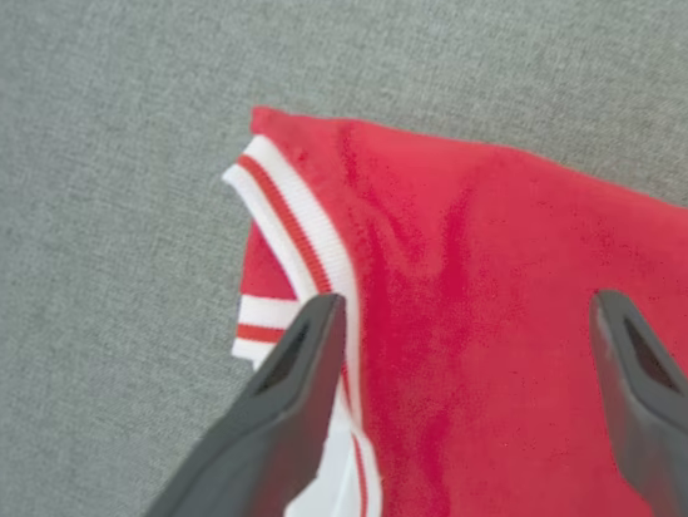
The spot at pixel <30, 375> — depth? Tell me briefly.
About 22.3 cm from the camera.

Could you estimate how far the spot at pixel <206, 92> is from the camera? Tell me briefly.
The camera is 20.6 cm from the spot at pixel <206, 92>.

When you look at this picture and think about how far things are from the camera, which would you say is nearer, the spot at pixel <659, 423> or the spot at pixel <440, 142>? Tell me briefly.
That would be the spot at pixel <659, 423>.

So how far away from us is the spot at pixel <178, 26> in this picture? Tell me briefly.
It's 21.3 cm away.

